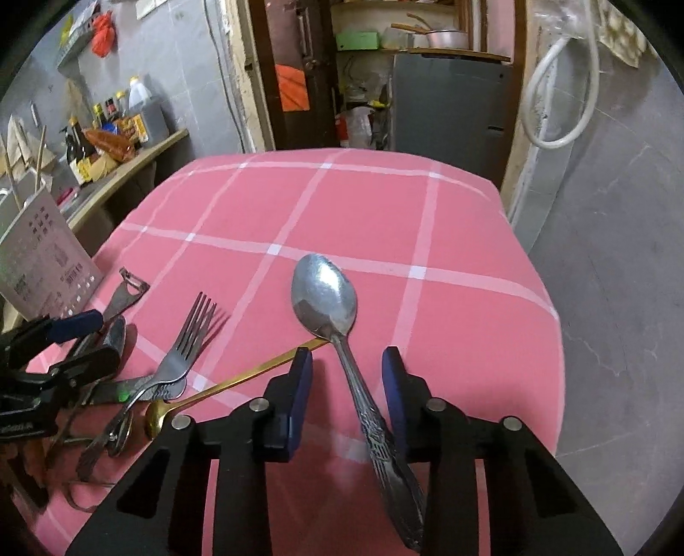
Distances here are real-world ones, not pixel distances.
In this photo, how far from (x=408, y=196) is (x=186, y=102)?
746 millimetres

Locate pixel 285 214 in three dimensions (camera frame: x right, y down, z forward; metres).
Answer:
(-0.046, -0.059, 0.202)

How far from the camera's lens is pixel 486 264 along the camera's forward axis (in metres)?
0.15

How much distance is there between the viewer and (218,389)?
0.409ft

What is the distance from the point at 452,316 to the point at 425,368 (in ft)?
0.11

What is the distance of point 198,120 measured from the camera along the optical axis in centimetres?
55.7

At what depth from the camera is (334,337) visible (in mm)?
130

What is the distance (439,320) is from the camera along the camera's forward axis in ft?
0.43

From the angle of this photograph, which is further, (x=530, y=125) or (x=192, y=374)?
(x=530, y=125)

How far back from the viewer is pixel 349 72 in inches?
52.84

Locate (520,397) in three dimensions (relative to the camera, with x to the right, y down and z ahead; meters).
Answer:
(0.084, 0.051, 0.097)

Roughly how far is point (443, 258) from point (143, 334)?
0.22m

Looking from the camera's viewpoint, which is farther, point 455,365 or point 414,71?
point 414,71

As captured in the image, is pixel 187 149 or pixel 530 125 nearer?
pixel 530 125

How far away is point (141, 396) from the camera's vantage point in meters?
0.12

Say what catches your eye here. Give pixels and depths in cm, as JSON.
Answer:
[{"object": "gold spoon", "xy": [240, 379], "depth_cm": 12.7}]

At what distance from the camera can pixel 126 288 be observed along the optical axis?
0.608 ft

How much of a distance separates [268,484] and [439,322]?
0.11m
